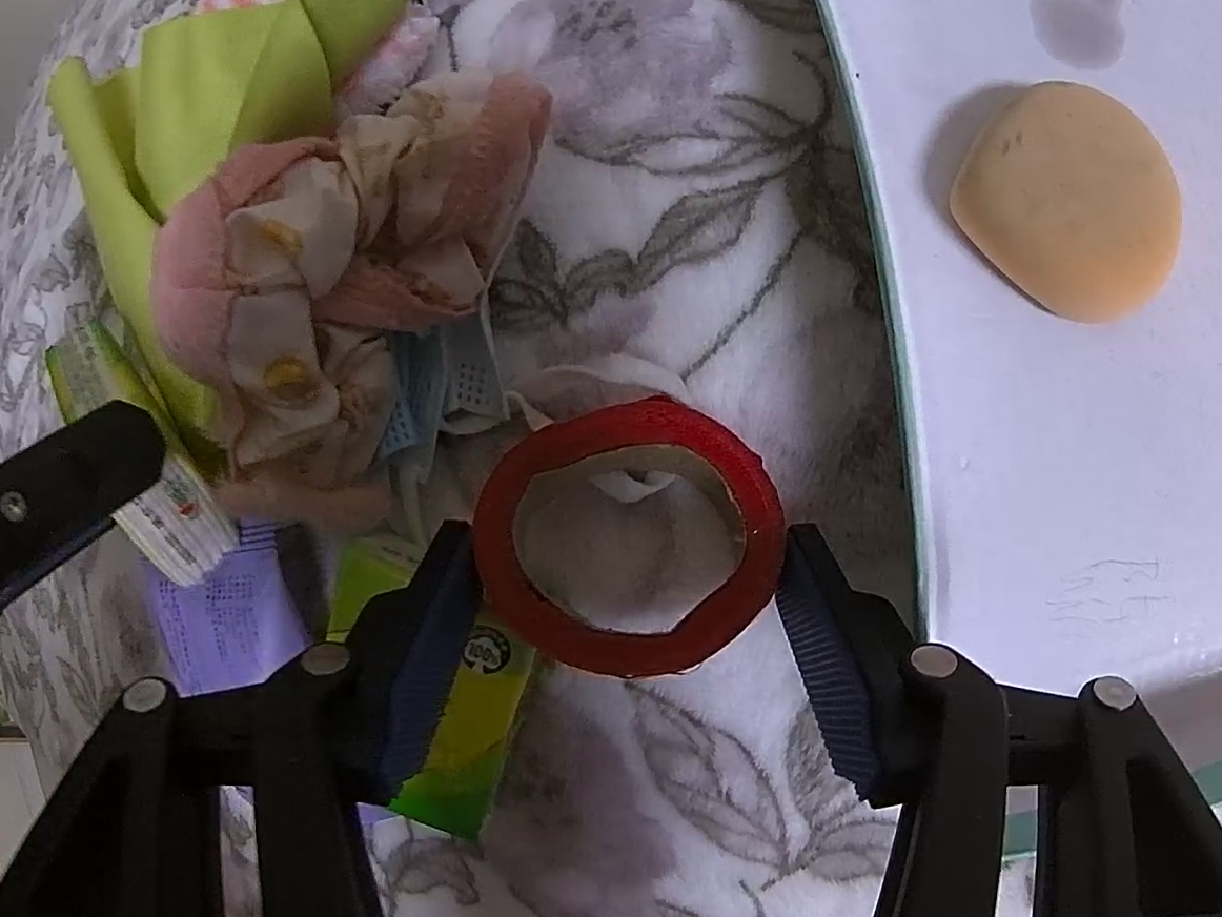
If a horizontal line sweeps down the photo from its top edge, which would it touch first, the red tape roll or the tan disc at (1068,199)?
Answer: The tan disc
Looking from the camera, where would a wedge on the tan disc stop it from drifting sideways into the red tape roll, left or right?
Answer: Left
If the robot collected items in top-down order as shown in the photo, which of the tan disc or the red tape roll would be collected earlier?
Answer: The tan disc
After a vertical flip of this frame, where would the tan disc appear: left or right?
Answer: Right
